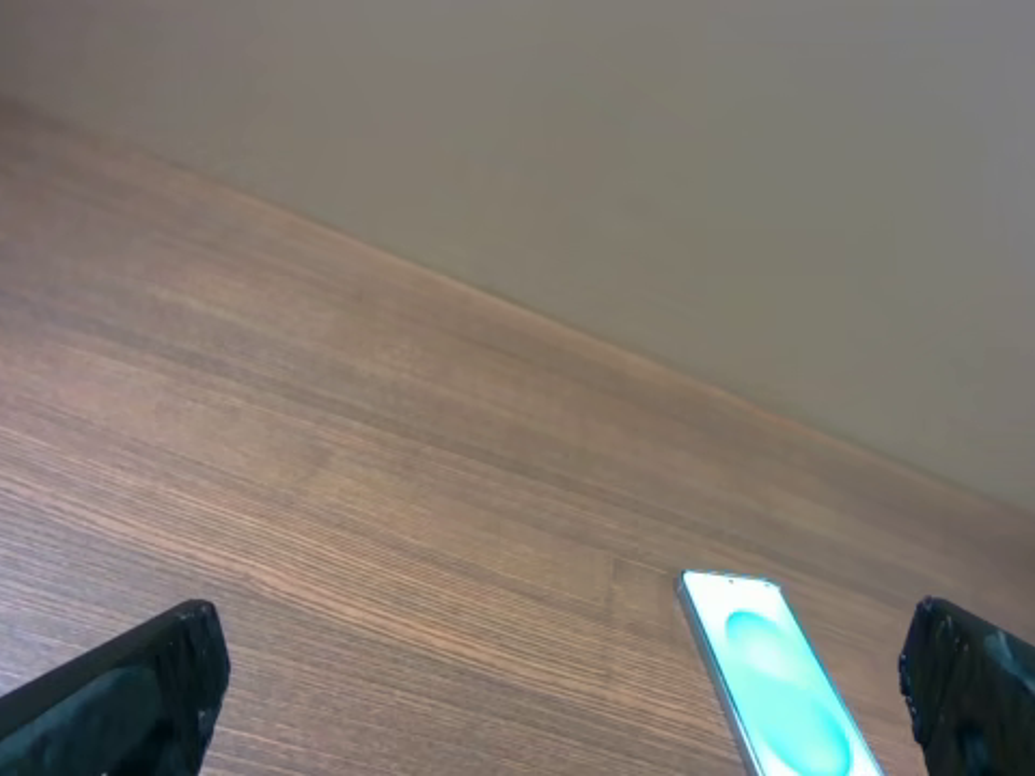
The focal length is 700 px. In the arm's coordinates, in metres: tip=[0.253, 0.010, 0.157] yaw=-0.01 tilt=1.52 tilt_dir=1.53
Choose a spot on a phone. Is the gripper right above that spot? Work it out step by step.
Phone: pixel (796, 733)
Where the gripper would land: below the picture
Gap right in the picture: about 0.190 m
Gap up in the picture: about 0.141 m
Picture right, in the arm's axes = (cos(yaw), sin(yaw)) = (cos(-0.01), sin(-0.01)) = (1.000, -0.010)
Picture up, in the arm's axes = (-sin(yaw), cos(yaw)) = (0.010, 1.000)
Move = gap right * picture right + gap up * picture up = 0.190 * (1.000, -0.010) + 0.141 * (0.010, 1.000) = (0.191, 0.139) m
New position = tip + move = (0.253, 0.010) + (0.191, 0.139) = (0.444, 0.149) m
Length of the move = sqrt(0.191^2 + 0.139^2) = 0.236 m
Lined up (within 0.02 m)? 0.236 >= 0.02, so no
